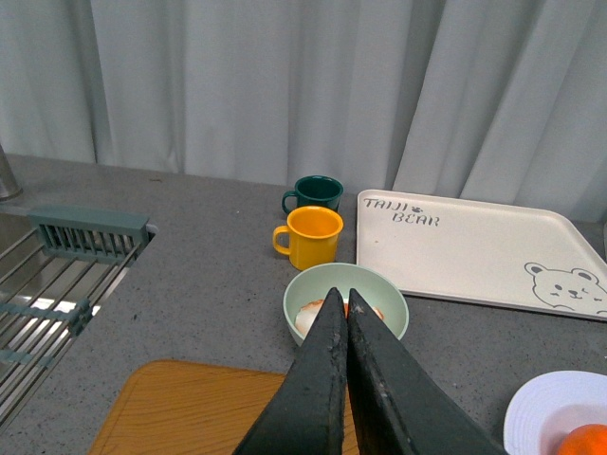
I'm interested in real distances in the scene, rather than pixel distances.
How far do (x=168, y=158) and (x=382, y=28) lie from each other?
46.0 centimetres

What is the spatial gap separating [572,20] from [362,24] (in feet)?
0.94

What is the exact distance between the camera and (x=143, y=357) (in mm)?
402

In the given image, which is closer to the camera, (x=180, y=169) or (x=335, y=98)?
(x=335, y=98)

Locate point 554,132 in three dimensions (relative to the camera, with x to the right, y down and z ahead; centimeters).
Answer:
(41.6, -16.7, 62.0)

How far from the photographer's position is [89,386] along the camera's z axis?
372mm

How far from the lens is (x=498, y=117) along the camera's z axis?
606 mm

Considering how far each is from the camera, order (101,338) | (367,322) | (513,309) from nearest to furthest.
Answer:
1. (367,322)
2. (101,338)
3. (513,309)

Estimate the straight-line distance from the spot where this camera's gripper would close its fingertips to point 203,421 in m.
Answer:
0.29

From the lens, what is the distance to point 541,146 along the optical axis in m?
0.64

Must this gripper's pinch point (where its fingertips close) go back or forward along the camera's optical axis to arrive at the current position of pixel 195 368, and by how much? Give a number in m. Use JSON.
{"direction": "forward", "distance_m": 0.278}

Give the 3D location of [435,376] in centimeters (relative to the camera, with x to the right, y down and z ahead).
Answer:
(14.3, 15.4, 40.5)

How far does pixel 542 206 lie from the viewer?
2.291ft

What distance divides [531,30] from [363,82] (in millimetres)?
244

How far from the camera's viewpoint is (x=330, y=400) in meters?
0.06

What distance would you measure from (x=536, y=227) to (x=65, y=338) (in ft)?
2.46

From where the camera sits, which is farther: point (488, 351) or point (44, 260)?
point (44, 260)

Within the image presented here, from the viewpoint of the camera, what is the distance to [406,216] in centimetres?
67.3

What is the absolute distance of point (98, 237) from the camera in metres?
0.63

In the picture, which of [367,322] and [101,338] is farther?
[101,338]

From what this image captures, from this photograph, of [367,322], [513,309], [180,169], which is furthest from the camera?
[180,169]

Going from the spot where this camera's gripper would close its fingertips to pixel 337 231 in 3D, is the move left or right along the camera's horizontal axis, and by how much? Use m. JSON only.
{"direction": "right", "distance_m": 0.035}

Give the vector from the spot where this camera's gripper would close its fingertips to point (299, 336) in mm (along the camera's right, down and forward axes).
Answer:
(-14, 82, 263)

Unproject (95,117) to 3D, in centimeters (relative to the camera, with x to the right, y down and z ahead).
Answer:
(-40.8, -22.8, 73.8)

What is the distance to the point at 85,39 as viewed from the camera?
2.144 ft

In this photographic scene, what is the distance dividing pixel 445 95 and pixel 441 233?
22.4cm

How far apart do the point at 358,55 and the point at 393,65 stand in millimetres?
57
